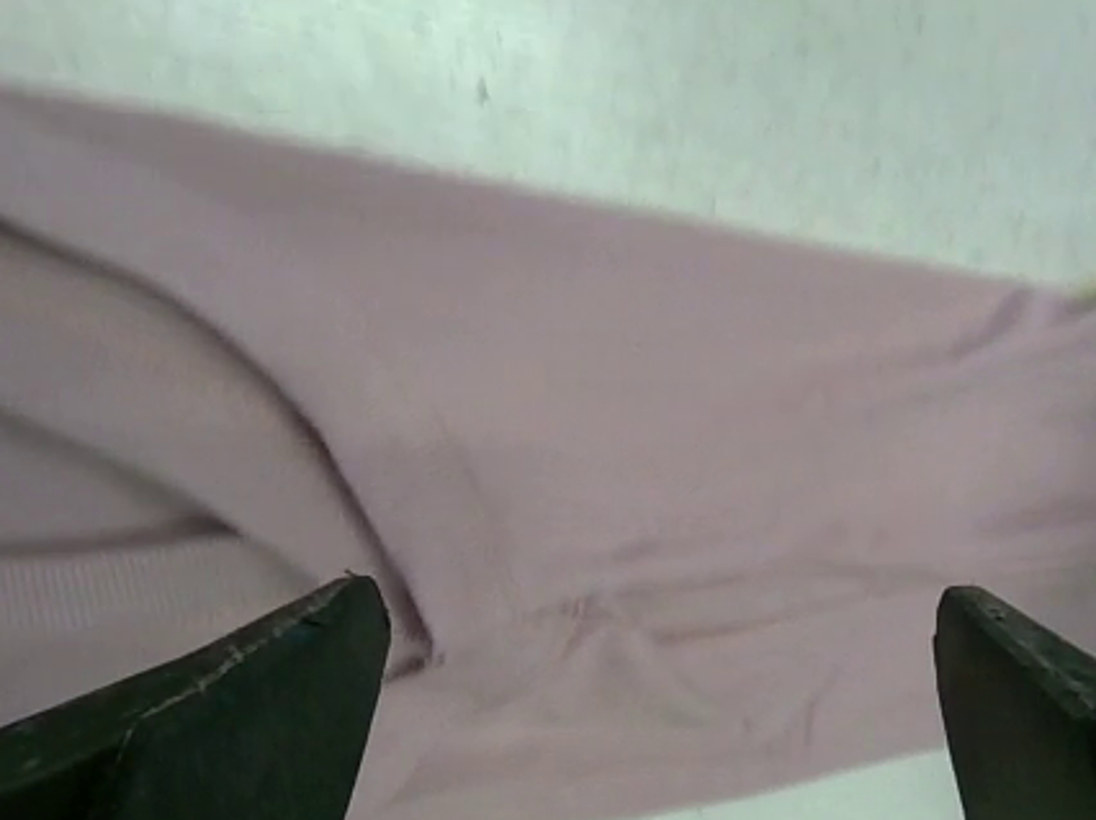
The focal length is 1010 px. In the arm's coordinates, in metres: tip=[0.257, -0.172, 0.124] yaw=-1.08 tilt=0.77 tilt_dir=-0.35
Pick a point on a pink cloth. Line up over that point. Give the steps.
Pink cloth: at (662, 476)
Where the gripper would land: (387, 412)
Gap right in the image ≈ 0.075 m
Gap up in the image ≈ -0.034 m
Image right, in the arm's axes = (cos(yaw), sin(yaw)) = (cos(-1.08), sin(-1.08)) = (0.471, -0.882)
Image up, in the arm's axes = (-sin(yaw), cos(yaw)) = (0.882, 0.471)
Move = gap right × image right + gap up × image up = 0.075 × (0.471, -0.882) + (-0.034) × (0.882, 0.471) = (0.005, -0.082) m
Target = tip + move = (0.257, -0.172) + (0.005, -0.082) = (0.262, -0.254) m
Length of the move = √(0.005² + (-0.082)²) = 0.082 m
Lined up before the move (within 0.02 m)? 0.082 ≥ 0.02, so no
